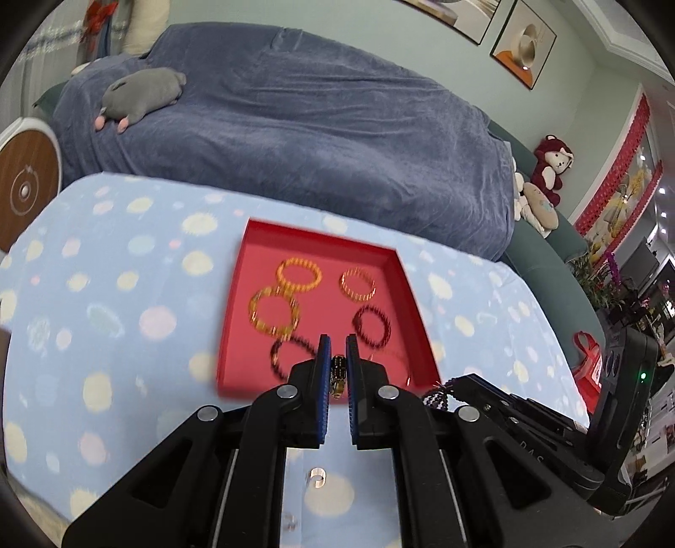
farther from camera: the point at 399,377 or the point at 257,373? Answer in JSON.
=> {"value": "point at 399,377"}
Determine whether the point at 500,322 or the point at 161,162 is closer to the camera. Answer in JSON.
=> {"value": "point at 500,322"}
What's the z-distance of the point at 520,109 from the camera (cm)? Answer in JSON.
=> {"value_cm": 136.2}
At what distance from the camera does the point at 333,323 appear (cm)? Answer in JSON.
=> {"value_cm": 33.5}
